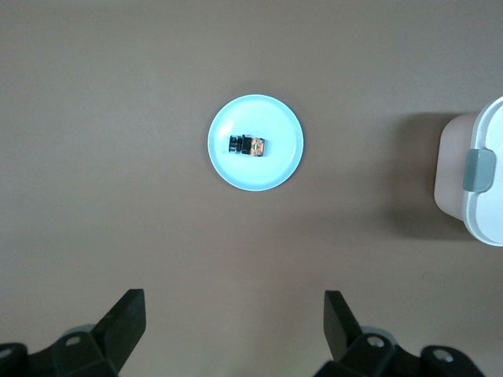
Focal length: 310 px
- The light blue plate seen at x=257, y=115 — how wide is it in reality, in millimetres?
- 184mm
